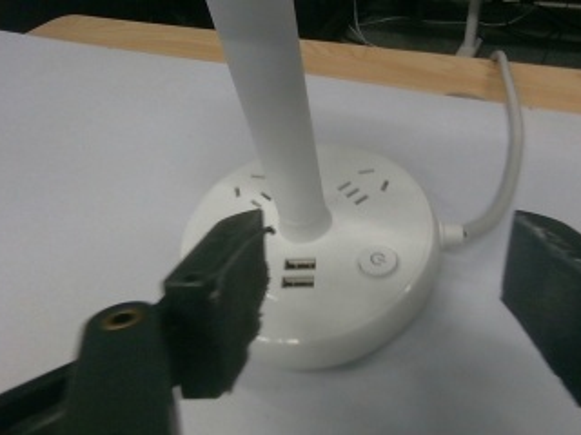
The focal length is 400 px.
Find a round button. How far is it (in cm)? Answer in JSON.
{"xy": [376, 260], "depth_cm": 16.3}
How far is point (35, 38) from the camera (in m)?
0.430
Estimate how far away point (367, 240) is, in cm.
17.1
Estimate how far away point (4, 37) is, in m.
0.440
